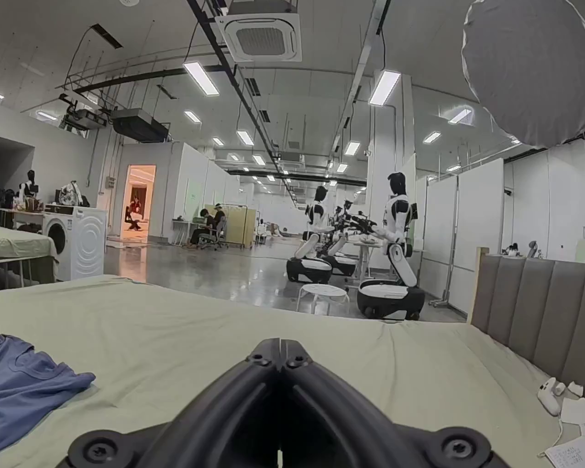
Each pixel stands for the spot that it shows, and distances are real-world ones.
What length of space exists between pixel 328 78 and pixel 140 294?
7.318 m

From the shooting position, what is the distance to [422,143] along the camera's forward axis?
8.105 meters

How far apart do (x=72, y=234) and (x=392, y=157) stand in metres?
6.556

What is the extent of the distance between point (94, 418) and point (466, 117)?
957.5 centimetres

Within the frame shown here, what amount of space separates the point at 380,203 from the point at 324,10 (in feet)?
14.892

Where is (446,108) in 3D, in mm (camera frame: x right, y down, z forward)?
(4797, -3827, 6598)

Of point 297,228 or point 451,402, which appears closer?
point 451,402

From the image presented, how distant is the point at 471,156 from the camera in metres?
8.073

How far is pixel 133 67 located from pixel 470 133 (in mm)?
10763

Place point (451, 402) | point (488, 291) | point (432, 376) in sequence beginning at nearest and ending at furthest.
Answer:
point (451, 402)
point (432, 376)
point (488, 291)

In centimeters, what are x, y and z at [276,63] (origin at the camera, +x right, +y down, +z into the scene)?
(-36.6, -458.1, 602.9)

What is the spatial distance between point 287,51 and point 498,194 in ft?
10.419

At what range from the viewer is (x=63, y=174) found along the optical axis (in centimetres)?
536.1

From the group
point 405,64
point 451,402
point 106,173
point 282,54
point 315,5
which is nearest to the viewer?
point 451,402

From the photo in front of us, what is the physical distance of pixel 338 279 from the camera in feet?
15.945

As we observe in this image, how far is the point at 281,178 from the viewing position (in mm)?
8375

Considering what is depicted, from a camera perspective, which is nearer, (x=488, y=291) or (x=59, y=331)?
(x=59, y=331)

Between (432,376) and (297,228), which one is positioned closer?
(432,376)

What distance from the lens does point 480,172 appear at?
252.6cm

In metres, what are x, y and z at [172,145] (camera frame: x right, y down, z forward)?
(-3.625, -2.699, 7.073)

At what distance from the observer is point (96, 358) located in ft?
1.494

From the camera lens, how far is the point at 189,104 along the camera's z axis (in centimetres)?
782.0

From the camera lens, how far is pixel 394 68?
18.301ft
